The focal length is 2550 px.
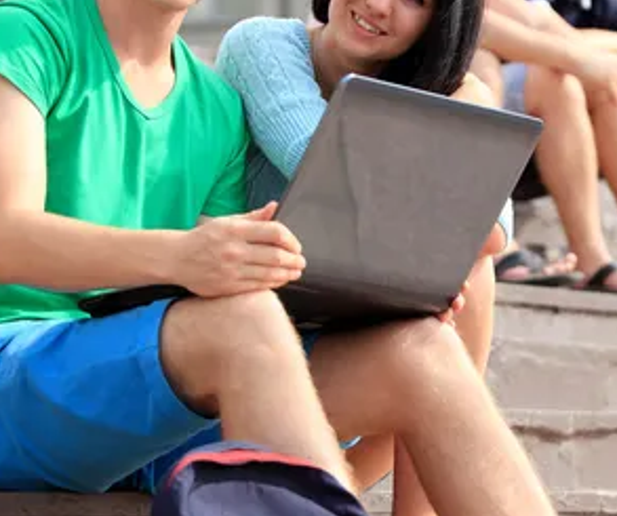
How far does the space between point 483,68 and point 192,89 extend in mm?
2637

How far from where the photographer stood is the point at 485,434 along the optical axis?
3.69 m

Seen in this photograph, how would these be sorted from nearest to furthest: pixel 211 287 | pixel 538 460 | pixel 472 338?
pixel 211 287 → pixel 472 338 → pixel 538 460

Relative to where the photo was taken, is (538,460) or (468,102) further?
(538,460)

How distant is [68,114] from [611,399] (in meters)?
2.64

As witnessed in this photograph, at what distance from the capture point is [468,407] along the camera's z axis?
369 centimetres

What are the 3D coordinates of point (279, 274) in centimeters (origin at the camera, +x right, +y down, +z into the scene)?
(-4, 2, 349)

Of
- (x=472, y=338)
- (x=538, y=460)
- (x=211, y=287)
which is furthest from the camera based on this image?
(x=538, y=460)

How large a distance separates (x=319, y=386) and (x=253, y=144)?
0.50 meters

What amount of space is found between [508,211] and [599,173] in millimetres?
2813

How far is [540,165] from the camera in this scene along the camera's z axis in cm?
668

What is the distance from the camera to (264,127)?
404cm

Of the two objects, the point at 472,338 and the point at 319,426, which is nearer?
the point at 319,426

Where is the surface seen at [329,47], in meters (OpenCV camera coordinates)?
(0.03, -0.34, 4.18)

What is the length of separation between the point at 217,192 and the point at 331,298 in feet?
1.31

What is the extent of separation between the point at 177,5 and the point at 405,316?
23.1 inches

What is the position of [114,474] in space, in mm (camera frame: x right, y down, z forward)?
(-292, 327, 3870)

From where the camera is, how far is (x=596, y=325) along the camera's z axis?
6468mm

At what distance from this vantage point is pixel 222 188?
403 cm

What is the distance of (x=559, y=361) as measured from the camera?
19.6 ft

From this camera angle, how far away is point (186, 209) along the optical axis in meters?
3.95

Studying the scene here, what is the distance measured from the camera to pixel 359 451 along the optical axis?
13.4ft

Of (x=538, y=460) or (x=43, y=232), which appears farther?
(x=538, y=460)
